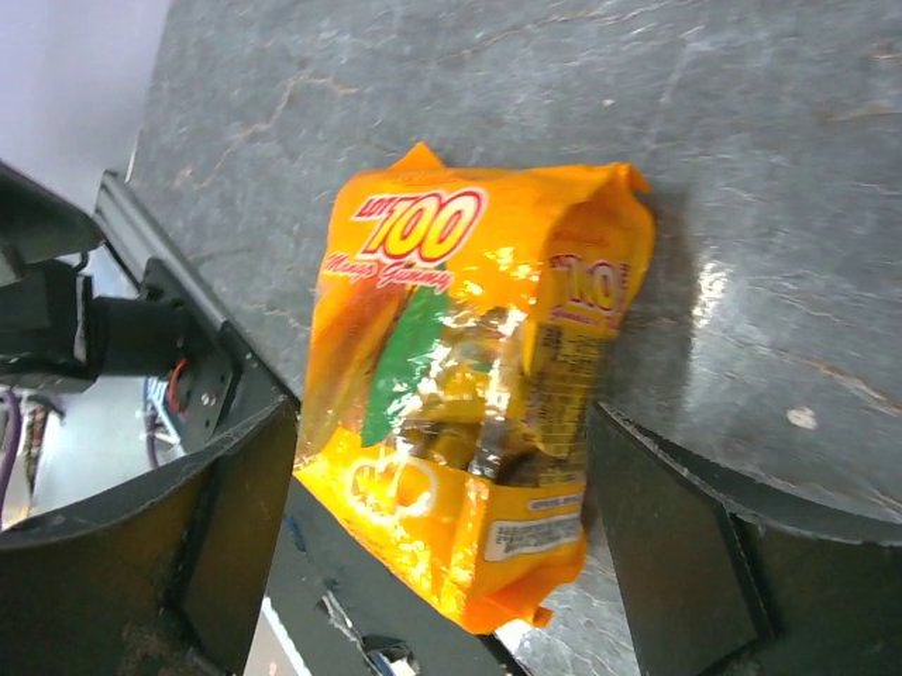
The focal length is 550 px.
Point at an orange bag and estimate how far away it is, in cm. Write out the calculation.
Location: (477, 289)
Edge pixels: (413, 588), (505, 170)
Apparent size = √((505 - 413)² + (588 - 170)²) = 428 px
Physical size ≈ 13.9 cm
Distance from the camera = focal length × physical size / apparent size = 550 × 13.9 / 428 = 17.9 cm
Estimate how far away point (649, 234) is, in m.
0.195
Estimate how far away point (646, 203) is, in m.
0.205
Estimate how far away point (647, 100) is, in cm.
20.7
